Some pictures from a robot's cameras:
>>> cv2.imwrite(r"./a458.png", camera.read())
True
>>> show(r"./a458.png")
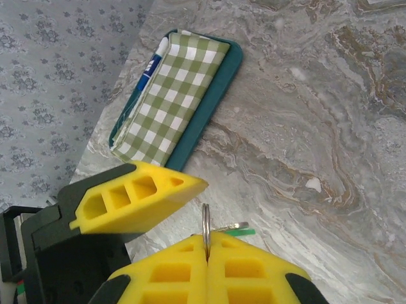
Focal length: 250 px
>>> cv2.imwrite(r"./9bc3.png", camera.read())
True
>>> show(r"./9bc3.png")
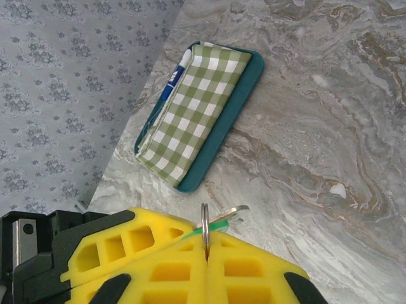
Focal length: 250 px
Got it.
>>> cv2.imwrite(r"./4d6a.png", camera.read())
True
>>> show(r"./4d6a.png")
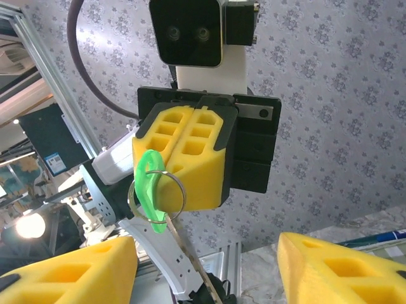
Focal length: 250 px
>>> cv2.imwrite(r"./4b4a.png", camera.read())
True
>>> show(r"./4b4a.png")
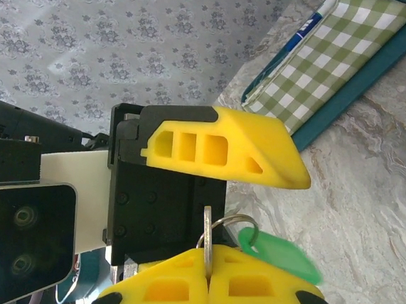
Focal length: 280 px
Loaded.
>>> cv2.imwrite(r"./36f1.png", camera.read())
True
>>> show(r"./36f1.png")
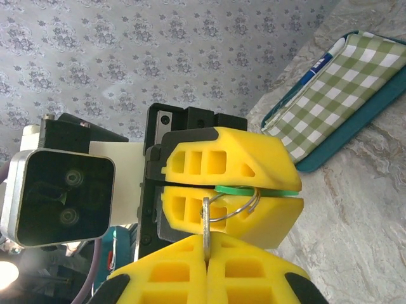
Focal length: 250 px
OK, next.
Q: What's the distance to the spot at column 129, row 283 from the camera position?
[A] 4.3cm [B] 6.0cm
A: B
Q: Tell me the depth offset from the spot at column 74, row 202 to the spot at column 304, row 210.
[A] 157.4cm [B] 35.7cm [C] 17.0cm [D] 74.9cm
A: B
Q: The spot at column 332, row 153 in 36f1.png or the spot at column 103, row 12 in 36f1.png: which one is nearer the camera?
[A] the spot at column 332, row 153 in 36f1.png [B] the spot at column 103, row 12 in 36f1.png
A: A
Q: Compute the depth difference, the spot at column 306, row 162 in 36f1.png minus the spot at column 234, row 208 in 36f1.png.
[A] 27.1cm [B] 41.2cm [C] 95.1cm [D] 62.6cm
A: B
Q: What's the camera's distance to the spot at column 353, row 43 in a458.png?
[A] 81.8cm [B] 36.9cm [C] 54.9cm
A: B
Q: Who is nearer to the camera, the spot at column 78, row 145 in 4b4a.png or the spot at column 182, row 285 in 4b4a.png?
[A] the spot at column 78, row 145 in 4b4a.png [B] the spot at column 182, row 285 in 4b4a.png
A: B
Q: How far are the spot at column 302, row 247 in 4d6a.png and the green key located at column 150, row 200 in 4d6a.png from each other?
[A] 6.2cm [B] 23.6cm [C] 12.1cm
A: A
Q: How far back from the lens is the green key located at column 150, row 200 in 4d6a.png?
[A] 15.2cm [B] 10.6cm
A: B
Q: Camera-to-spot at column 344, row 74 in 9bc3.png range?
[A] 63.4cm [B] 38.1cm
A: B
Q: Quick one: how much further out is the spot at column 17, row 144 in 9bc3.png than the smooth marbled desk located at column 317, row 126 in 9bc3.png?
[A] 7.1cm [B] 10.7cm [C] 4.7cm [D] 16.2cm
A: D
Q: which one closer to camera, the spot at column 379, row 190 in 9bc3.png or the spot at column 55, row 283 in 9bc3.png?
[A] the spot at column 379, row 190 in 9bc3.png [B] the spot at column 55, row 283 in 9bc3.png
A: B
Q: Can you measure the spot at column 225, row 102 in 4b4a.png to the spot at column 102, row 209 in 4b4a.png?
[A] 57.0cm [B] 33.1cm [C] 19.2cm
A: A
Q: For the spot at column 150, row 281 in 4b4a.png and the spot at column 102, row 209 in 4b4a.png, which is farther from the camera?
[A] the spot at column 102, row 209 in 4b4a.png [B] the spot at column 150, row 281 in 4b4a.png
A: A
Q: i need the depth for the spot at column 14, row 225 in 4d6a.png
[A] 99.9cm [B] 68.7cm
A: A
